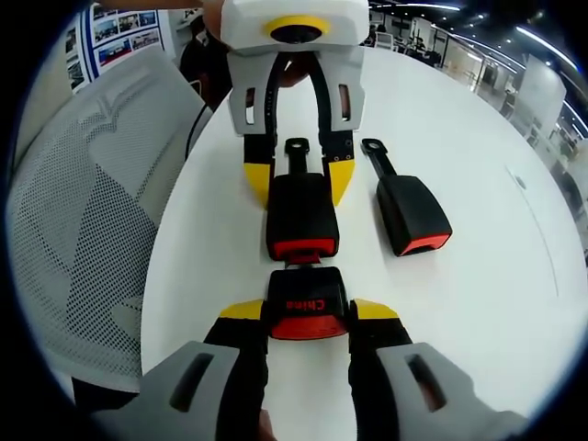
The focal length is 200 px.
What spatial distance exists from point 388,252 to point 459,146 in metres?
0.292

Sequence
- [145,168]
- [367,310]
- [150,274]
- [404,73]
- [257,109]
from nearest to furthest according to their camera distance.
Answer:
[367,310]
[257,109]
[150,274]
[145,168]
[404,73]

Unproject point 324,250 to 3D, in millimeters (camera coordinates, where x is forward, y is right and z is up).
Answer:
(139, 18, -21)

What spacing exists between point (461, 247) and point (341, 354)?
0.164 metres

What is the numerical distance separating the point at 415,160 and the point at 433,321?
0.647 ft

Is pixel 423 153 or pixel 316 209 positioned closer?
pixel 316 209

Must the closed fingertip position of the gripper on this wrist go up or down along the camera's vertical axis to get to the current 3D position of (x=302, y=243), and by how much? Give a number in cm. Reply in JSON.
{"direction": "up", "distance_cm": 4.7}

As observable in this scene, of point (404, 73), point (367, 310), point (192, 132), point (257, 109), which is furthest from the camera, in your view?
point (404, 73)

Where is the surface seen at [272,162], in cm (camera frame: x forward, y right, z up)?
(14.3, -2.1, 4.5)

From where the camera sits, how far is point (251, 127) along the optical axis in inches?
4.89

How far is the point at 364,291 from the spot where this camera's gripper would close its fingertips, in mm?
48

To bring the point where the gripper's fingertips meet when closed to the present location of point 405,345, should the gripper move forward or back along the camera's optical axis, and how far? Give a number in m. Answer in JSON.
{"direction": "back", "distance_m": 0.068}

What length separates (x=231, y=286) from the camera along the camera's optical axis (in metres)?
0.141

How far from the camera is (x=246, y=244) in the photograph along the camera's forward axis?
161 millimetres

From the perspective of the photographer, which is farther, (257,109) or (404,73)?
(404,73)

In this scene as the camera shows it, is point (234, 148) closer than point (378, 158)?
No

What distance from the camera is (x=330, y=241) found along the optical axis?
13.2cm

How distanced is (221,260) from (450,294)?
20.6 centimetres

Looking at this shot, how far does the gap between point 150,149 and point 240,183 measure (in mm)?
149

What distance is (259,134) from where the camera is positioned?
0.128m

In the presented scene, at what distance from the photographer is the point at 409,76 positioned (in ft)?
1.468

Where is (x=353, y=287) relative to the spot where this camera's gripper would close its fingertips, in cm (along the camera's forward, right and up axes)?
(1.5, 3.7, 1.1)

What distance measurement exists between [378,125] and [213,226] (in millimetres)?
270

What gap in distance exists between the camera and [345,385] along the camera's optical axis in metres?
0.097

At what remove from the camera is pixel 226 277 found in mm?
144

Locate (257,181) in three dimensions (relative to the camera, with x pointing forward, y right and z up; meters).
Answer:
(0.149, -0.033, 0.031)

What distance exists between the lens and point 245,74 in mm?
100
